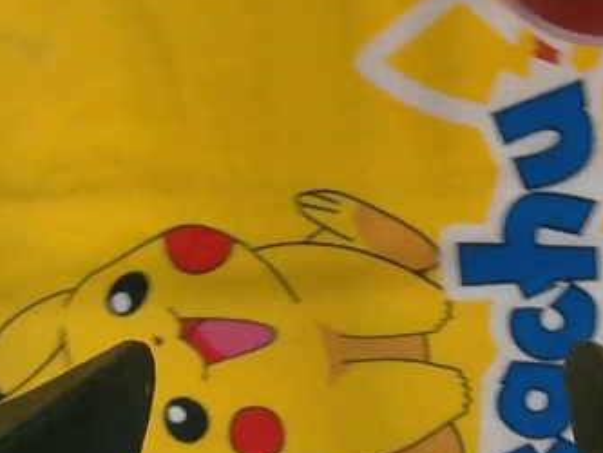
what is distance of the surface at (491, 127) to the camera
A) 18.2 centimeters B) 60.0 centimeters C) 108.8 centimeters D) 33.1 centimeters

D

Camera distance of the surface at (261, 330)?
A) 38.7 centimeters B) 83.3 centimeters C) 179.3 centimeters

A

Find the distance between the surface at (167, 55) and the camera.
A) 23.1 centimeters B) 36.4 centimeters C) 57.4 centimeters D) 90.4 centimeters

B

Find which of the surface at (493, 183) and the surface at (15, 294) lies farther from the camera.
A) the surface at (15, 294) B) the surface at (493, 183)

A

